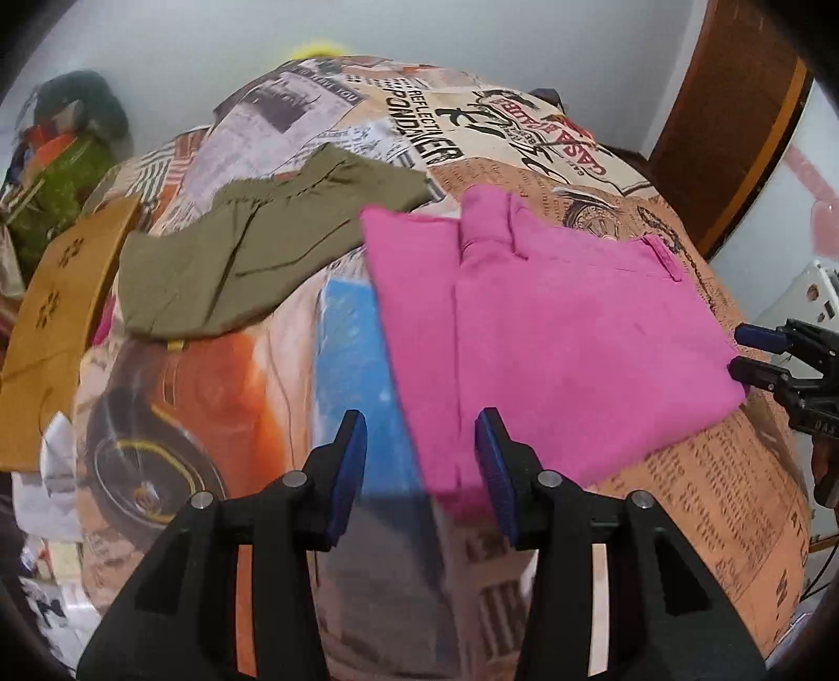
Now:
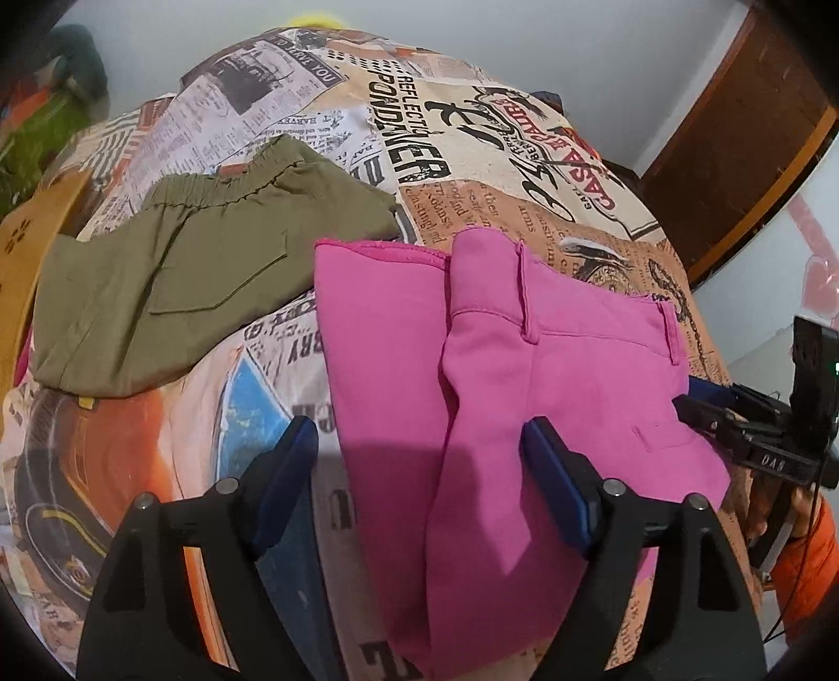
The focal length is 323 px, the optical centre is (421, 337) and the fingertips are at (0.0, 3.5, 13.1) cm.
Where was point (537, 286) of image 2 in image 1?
[523, 221]
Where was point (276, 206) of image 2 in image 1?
[331, 194]
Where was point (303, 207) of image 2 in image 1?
[355, 192]
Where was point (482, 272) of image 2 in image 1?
[480, 215]
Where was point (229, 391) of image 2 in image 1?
[322, 294]
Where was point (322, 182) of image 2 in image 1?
[369, 171]
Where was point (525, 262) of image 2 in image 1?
[513, 204]
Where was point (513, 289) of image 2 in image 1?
[504, 223]
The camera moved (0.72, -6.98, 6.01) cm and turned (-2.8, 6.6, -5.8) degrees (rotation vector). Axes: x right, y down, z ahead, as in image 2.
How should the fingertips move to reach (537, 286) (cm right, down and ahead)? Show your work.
In image 1: (523, 221)
Lens distortion: too large to triangulate
Estimated depth ≈ 14.2 cm
Right of the camera ≈ 5.4 cm
Down from the camera ≈ -2.4 cm
From the fingertips = (right, down, depth) − fingertips = (5.4, -2.4, 14.2) − (0.0, 3.5, 13.1) = (5.4, -5.9, 1.1) cm
Would the fingertips close on that exact spot? no
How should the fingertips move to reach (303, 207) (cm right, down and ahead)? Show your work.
In image 1: (355, 192)
Lens distortion: too large to triangulate
Estimated depth ≈ 22.1 cm
Right of the camera ≈ -9.0 cm
Down from the camera ≈ -10.0 cm
From the fingertips = (right, down, depth) − fingertips = (-9.0, -10.0, 22.1) − (0.0, 3.5, 13.1) = (-9.0, -13.5, 9.0) cm
Would the fingertips close on that exact spot? no
